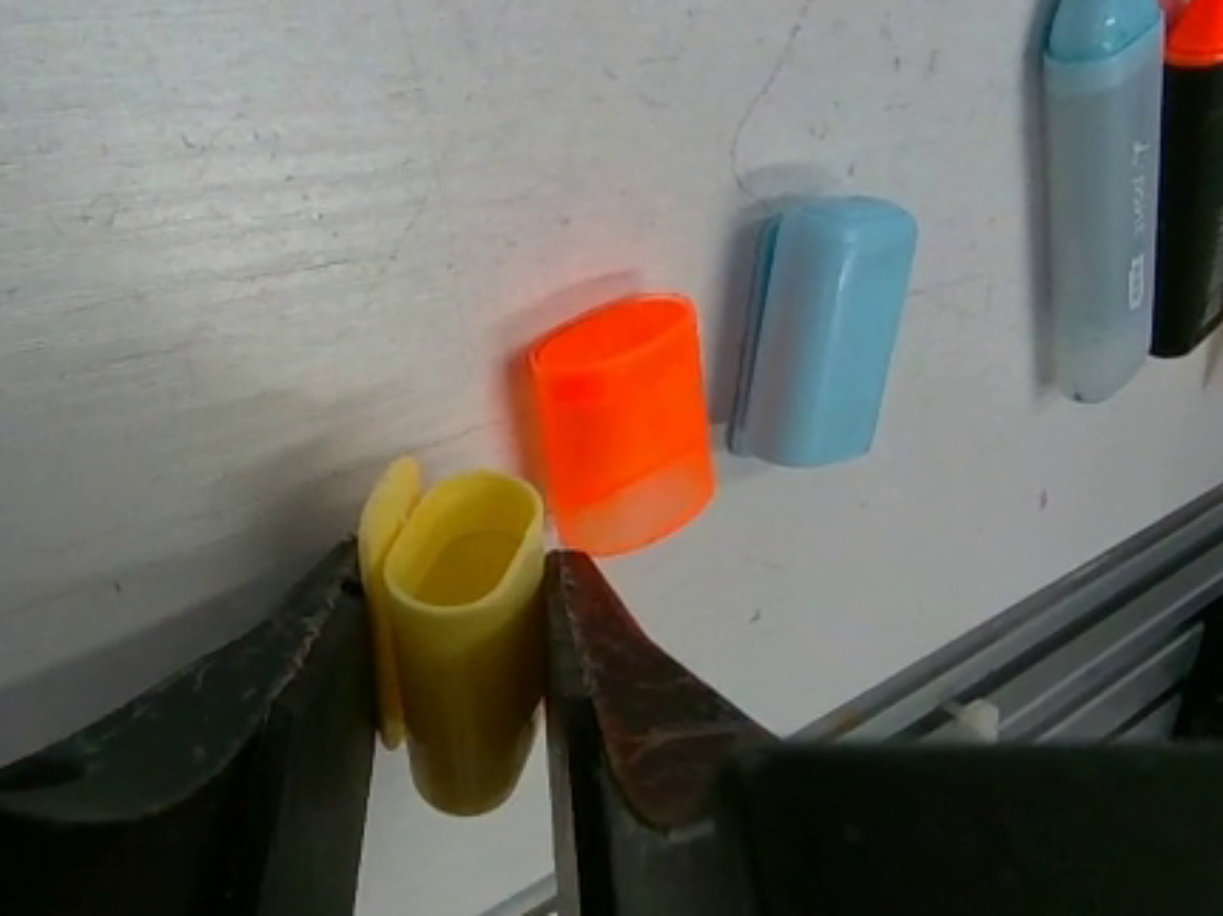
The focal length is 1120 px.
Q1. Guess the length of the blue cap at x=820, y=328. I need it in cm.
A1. About 4.1 cm.

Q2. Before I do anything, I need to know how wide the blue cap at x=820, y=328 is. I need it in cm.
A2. About 2.3 cm.

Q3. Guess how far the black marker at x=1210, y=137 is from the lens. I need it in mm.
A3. About 218 mm.

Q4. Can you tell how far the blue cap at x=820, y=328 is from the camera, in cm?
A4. About 16.6 cm.

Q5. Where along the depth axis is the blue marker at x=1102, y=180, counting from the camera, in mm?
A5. About 205 mm.

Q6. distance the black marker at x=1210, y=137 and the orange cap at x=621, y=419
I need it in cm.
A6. About 15.1 cm.

